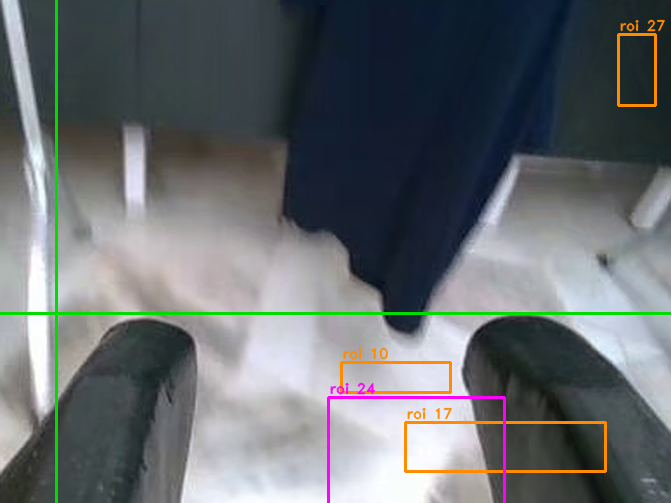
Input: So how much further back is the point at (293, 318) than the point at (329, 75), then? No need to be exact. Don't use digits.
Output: nineteen centimetres
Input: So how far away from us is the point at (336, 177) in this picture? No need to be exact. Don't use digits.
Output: one hundred five centimetres
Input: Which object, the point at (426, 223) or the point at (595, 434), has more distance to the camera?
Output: the point at (426, 223)
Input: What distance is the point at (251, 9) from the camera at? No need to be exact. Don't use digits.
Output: one hundred three centimetres
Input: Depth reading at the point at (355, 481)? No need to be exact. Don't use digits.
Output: ninety-five centimetres
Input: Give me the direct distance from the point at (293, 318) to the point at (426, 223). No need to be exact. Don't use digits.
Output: thirty-five centimetres
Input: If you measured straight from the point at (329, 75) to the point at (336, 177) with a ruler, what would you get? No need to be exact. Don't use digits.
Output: fifteen centimetres
